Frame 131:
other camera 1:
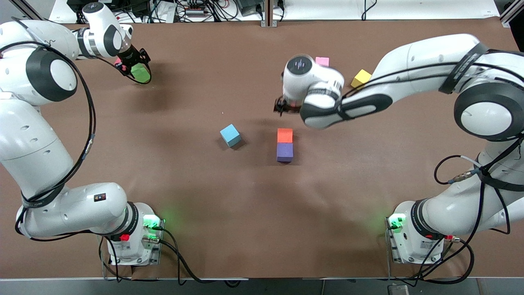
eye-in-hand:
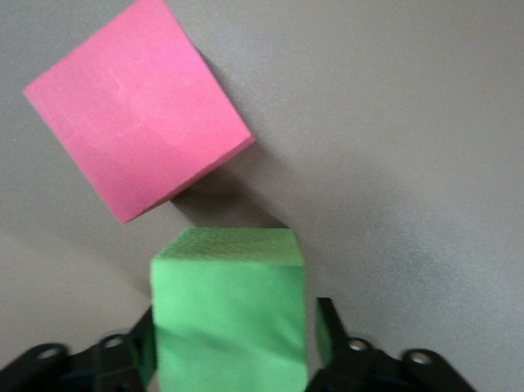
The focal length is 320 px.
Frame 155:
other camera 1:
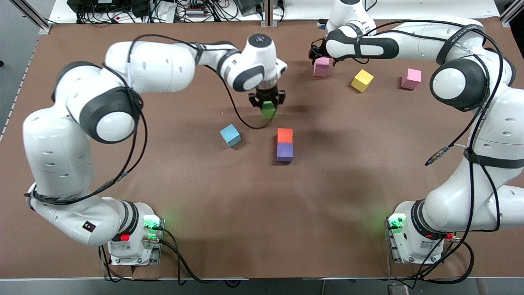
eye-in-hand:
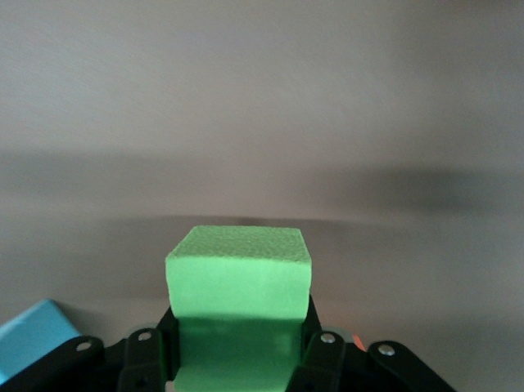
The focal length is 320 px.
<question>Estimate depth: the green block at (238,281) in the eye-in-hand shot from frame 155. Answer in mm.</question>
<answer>123 mm</answer>
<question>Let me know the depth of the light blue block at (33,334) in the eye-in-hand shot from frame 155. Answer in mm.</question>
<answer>216 mm</answer>
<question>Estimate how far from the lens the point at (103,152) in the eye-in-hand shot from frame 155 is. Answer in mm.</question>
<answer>219 mm</answer>
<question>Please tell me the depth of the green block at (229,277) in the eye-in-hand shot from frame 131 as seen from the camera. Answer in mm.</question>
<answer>120 mm</answer>
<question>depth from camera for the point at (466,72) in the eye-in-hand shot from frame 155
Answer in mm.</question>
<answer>218 mm</answer>
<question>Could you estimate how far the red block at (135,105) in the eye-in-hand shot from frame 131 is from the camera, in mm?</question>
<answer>110 mm</answer>
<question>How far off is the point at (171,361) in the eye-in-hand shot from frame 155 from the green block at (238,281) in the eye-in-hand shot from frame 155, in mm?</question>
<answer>41 mm</answer>
